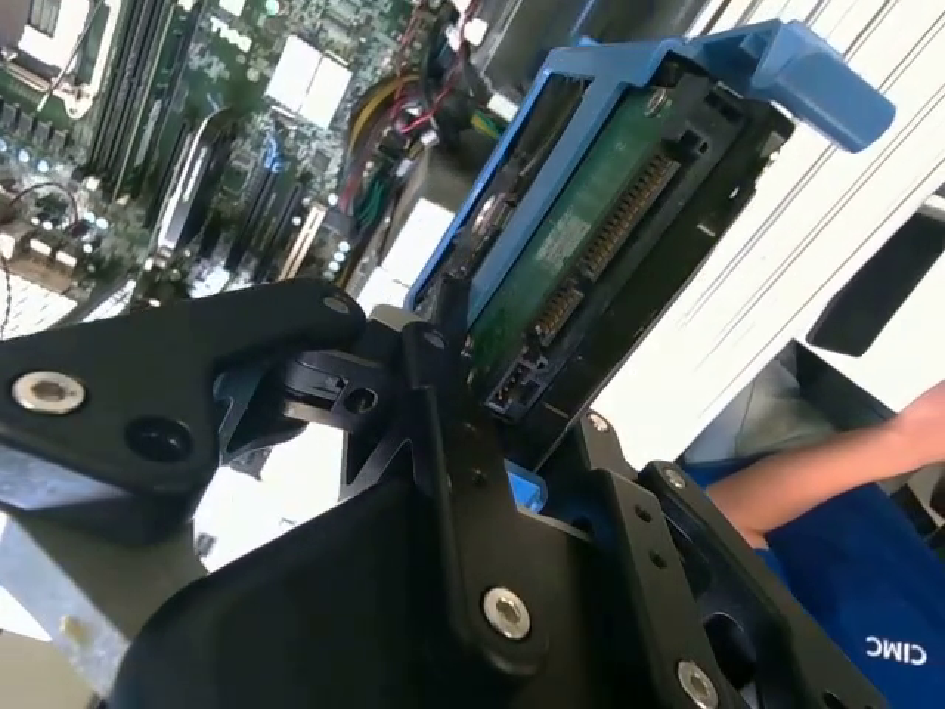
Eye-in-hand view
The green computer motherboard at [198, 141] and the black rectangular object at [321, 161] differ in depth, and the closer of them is the green computer motherboard.
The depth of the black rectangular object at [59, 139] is 15.4 in.
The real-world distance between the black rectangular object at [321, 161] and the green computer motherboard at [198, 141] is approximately 3.6 in.
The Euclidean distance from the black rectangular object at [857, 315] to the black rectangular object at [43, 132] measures 29.9 in.
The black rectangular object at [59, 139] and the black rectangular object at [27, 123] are 0.8 in apart.
